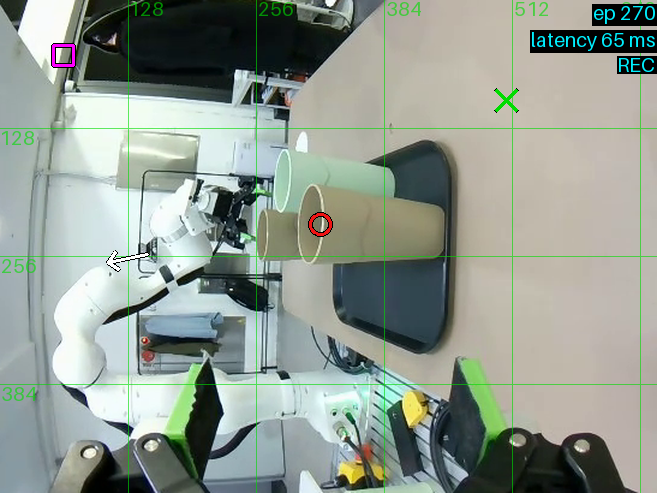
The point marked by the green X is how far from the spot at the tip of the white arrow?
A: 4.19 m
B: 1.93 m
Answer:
A
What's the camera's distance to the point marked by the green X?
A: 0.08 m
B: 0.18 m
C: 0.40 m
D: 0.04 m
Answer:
C
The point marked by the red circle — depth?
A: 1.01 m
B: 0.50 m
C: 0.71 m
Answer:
B
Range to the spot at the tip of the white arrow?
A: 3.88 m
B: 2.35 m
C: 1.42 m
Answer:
A
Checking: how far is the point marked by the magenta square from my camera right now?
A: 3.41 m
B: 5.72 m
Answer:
A
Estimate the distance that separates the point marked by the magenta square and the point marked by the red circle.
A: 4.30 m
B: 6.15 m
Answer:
A
